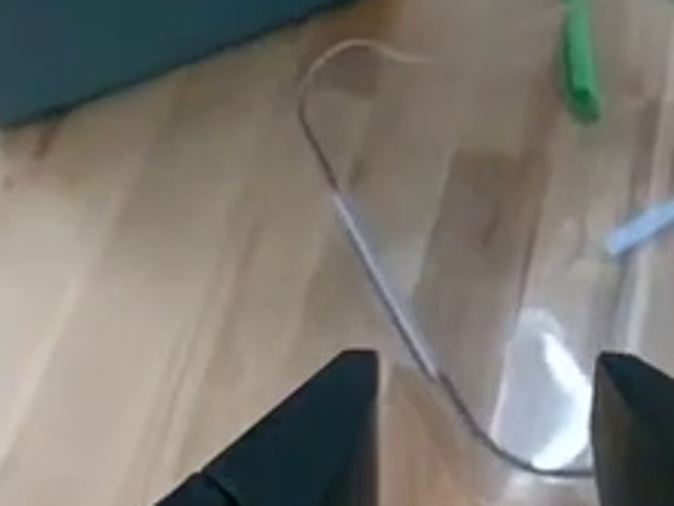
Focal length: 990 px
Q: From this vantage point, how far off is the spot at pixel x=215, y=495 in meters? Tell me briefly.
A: The depth is 0.073 m.
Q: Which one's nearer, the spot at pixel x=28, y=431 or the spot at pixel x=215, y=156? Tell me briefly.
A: The closer one is the spot at pixel x=28, y=431.
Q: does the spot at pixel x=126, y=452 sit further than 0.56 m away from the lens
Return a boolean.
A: false
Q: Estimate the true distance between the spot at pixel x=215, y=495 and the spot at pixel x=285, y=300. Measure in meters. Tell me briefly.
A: Close to 0.339 m.
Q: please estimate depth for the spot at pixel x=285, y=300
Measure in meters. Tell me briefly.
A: Somewhere near 0.412 m.
